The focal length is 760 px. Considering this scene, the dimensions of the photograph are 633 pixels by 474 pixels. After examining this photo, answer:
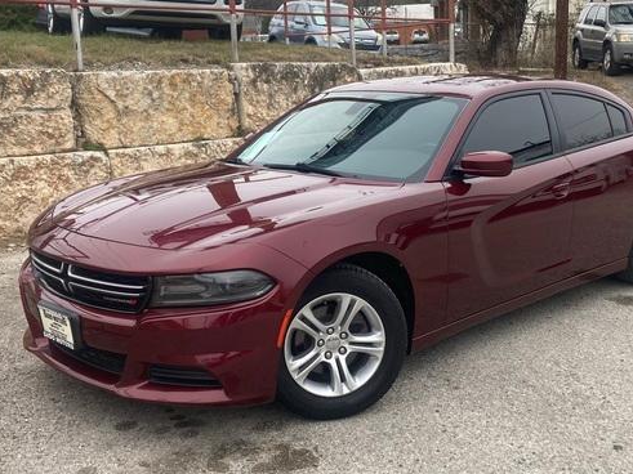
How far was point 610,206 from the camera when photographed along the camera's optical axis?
479 cm

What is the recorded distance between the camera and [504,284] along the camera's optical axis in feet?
13.6

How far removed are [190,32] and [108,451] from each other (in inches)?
336

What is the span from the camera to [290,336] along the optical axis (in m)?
3.32

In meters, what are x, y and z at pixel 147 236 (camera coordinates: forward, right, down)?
(3.28, -0.72, 0.00)

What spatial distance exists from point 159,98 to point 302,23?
28.8ft

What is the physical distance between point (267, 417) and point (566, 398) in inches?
56.7

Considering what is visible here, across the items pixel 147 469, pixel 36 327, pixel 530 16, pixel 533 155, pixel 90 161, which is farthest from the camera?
pixel 530 16

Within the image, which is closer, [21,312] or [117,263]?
[117,263]

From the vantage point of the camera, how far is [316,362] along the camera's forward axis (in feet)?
11.2

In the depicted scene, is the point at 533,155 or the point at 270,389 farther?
the point at 533,155

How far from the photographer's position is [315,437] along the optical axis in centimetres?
332

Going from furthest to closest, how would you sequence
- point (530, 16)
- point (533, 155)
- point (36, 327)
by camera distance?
point (530, 16)
point (533, 155)
point (36, 327)

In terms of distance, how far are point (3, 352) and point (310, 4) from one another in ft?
42.7

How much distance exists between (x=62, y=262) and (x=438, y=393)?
1.87 metres

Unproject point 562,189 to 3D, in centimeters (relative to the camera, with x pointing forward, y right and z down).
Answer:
(440, 144, -28)

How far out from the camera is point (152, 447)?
328 cm

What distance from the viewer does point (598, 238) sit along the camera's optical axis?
4771 millimetres

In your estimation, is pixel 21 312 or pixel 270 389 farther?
pixel 21 312

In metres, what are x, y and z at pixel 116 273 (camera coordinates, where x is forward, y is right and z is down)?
(3.12, -0.81, 0.15)

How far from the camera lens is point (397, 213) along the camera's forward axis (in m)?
3.60

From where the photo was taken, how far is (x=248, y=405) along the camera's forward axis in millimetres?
3203

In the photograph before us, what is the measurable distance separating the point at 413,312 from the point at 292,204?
82cm
